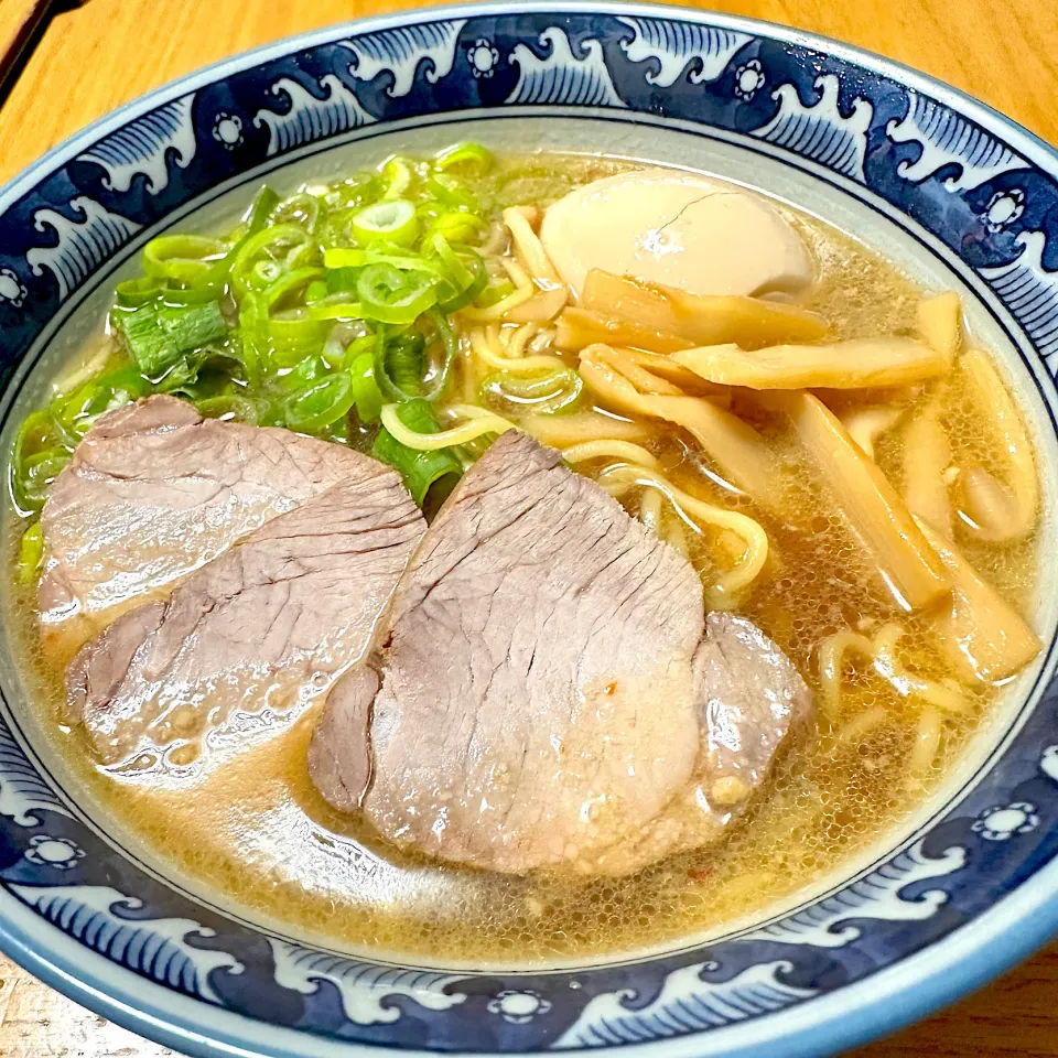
<question>Tell me how far into the scene the green onion slice located at <417, 461> sits, measured from the camera. Use cm. Number only.</question>
<answer>23.9</answer>
<question>Width of the green onion slice located at <417, 461> please. Use cm. Number only.</question>
<answer>1.1</answer>
<question>Width of the pork slice with marbling located at <552, 688> please. Use cm. Number only.</question>
<answer>7.5</answer>
